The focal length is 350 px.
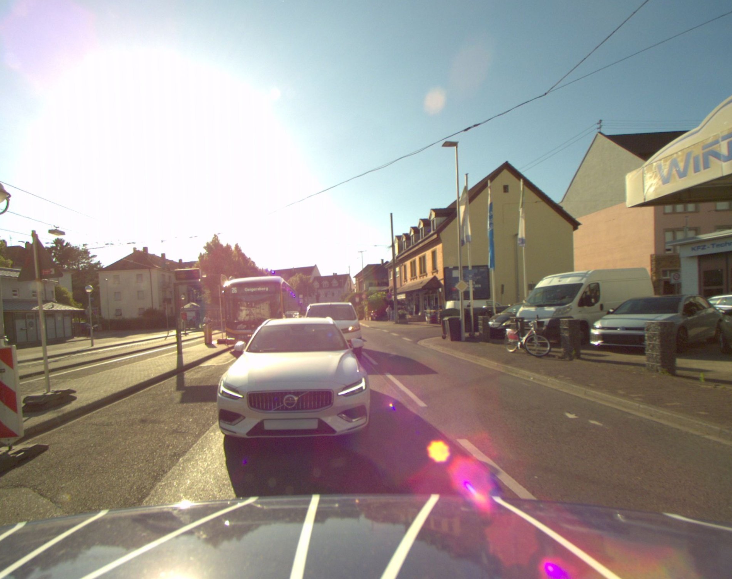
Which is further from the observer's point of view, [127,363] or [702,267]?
[702,267]

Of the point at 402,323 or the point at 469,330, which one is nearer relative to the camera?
the point at 469,330

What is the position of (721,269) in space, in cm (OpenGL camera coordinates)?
(1581, 76, -1865)

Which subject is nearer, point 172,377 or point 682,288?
point 172,377

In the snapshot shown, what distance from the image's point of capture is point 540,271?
3232 centimetres

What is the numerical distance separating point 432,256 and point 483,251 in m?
4.31

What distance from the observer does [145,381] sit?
7.92 metres

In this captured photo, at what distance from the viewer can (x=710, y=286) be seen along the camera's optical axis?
1988cm

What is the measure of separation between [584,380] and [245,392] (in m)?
7.14

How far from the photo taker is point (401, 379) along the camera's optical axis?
8.39 m

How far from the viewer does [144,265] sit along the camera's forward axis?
55.9 m

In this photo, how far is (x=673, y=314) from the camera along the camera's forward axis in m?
11.3

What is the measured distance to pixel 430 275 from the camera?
34296 mm

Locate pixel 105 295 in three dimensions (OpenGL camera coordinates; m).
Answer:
(-44.88, -0.81, -54.70)

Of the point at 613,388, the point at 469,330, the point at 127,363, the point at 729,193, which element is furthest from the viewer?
the point at 469,330

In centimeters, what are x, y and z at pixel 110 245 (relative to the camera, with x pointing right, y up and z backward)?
(-1224, 212, -1538)

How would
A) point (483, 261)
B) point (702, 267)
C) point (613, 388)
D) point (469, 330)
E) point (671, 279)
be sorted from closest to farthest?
point (613, 388), point (469, 330), point (702, 267), point (671, 279), point (483, 261)

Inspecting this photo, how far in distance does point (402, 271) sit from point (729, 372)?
122 ft

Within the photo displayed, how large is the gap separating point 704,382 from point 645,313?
16.7ft

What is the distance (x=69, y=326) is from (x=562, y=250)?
43921 mm

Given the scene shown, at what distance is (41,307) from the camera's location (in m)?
25.7

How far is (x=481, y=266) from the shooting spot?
31401 mm

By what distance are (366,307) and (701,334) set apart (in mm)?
34625
